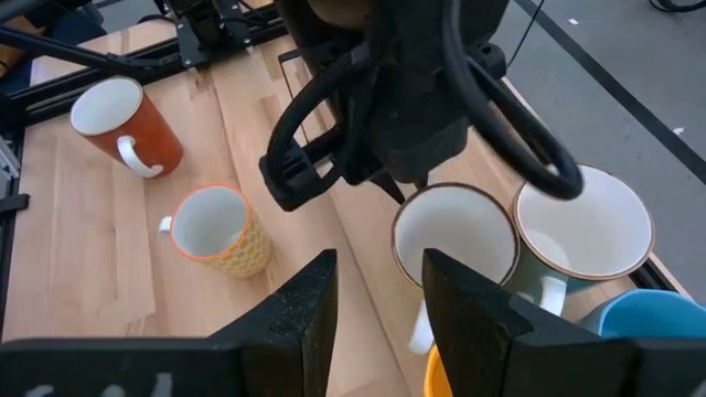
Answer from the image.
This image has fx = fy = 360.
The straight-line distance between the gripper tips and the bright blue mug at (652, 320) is 29.4 centimeters.
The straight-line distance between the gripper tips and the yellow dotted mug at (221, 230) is 35.5 centimeters.
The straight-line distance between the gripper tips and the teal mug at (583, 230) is 22.2 centimeters.
